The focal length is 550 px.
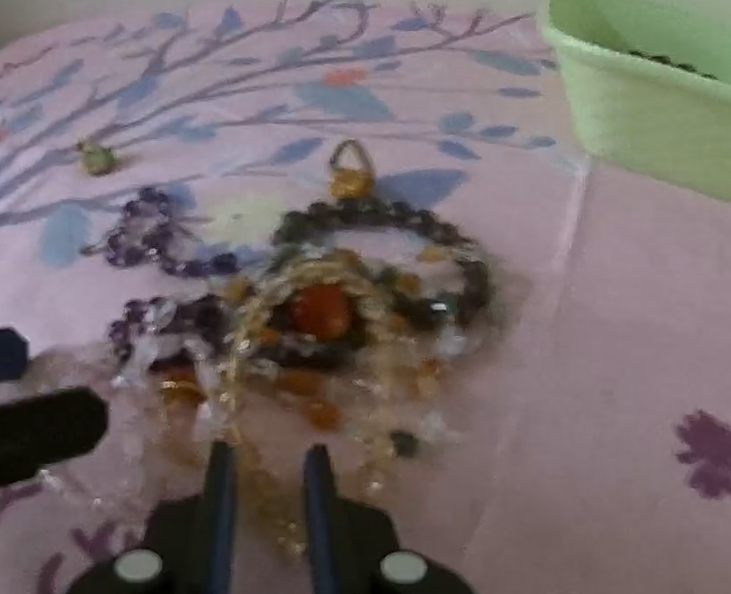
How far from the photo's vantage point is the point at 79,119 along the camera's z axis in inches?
11.39

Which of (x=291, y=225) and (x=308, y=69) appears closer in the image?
(x=291, y=225)

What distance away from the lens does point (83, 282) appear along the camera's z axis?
0.595 ft

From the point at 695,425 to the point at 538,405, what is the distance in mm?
48

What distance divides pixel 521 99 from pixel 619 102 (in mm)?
81

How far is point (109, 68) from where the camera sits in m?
0.36

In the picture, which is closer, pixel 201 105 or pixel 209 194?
pixel 209 194

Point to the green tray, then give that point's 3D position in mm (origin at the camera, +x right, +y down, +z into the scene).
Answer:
(702, 148), at (141, -62, 189)

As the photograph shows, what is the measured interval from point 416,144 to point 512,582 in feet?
0.59

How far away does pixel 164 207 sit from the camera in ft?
0.68

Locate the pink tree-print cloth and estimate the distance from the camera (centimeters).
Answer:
(657,325), 15.5 centimeters

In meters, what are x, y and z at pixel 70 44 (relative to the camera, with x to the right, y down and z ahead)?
(-0.273, -0.254, 0.435)

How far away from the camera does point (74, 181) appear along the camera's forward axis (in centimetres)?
23.4

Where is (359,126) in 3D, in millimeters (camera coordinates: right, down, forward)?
(-1, -79, 247)

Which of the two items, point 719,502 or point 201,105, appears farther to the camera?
point 201,105

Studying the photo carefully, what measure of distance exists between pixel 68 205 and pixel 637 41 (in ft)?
1.13

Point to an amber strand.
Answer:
(271, 511)

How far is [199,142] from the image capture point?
0.812 feet

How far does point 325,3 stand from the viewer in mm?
388

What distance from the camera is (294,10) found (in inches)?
15.39
